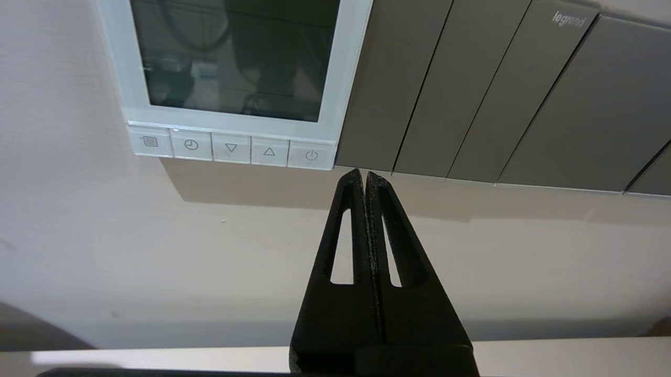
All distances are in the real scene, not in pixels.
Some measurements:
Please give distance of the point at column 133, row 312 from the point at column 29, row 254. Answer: The distance is about 86 millimetres.
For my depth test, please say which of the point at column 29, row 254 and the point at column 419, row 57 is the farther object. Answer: The point at column 29, row 254, it's more distant.
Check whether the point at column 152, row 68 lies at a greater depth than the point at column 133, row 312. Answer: No
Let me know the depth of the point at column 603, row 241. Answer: Depth: 255 millimetres.
